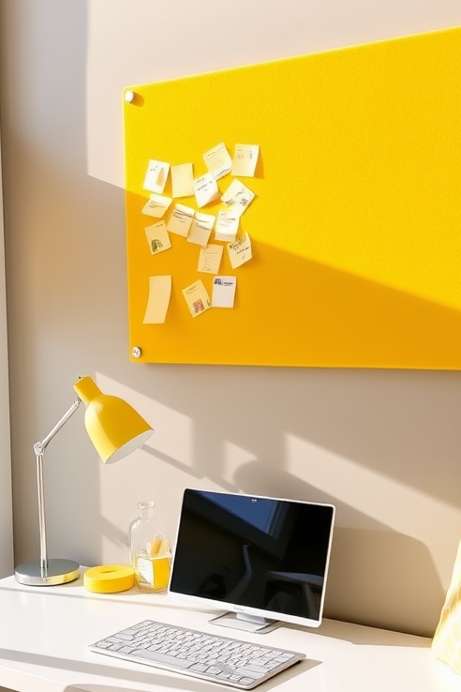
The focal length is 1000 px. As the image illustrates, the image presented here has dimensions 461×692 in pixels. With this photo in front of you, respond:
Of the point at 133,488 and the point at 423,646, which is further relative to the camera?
the point at 133,488

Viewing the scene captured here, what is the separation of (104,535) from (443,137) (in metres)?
1.26

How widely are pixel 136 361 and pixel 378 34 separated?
3.00 ft

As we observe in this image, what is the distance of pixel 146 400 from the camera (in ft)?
7.88

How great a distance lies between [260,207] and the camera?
7.14 ft

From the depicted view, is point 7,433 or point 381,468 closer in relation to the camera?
point 381,468

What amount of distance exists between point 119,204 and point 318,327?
64 centimetres

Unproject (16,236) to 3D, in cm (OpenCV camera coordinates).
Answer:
(-56, -29, 265)

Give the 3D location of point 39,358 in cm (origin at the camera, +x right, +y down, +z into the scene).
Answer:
(-50, 3, 261)

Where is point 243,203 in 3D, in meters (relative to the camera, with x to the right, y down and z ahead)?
(0.03, -0.31, 2.20)

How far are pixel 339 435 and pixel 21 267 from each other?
1.02 metres

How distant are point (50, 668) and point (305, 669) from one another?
0.47 metres

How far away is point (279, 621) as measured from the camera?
2056 mm

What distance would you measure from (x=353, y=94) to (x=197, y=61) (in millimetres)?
435

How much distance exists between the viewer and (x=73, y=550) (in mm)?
2561

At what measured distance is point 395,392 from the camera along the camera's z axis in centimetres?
203

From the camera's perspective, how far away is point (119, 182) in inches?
95.9

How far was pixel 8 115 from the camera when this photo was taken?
2.65 meters

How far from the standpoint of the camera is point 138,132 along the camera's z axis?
7.77 feet

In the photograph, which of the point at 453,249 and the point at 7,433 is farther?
the point at 7,433

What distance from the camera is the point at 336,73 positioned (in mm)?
2063
